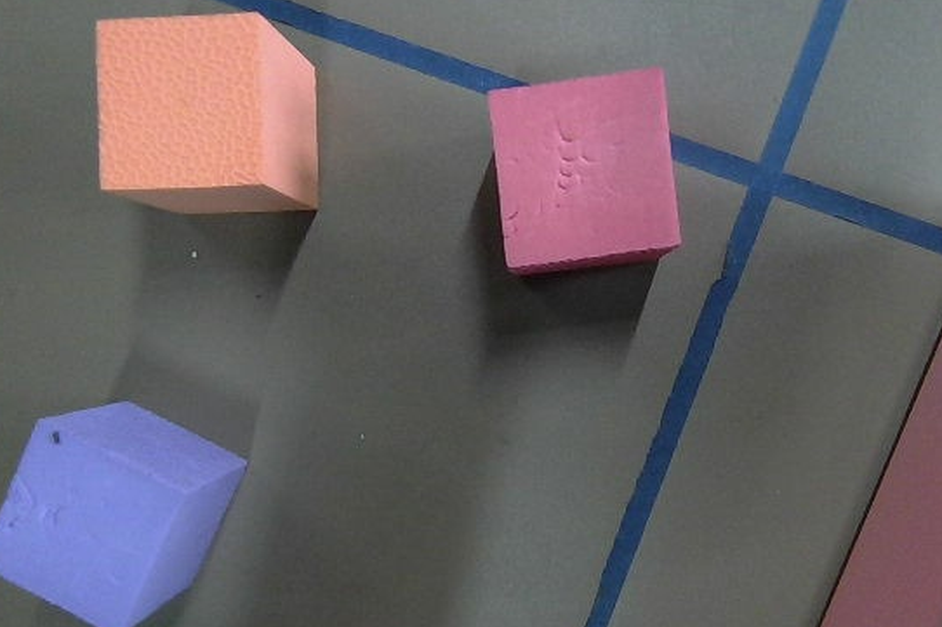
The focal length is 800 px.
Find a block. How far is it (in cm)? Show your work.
Location: (108, 520)
Endpoints: (62, 606), (156, 418)
Size in pixels = sqrt((156 - 62)**2 + (606 - 418)**2) = 210 px
Actual size ~ 7.8 cm
Depth = focal length * actual size / size in pixels = 800 * 7.8 / 210 = 29.7 cm
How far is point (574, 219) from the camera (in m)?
0.274
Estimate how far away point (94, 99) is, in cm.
34.5
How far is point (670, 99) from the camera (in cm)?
32.7
